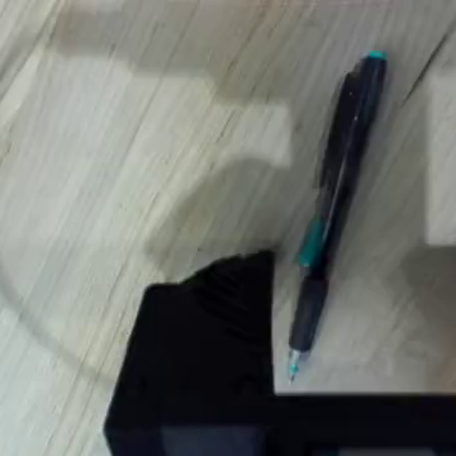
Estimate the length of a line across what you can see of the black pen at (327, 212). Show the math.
Physical size: about 14.0 cm
Opposite edges: (287, 365), (371, 52)
Size in the image = sqrt((371 - 287)^2 + (365 - 52)^2) = 324 px
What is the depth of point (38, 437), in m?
0.223
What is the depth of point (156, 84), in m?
0.184
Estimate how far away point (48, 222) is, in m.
0.197
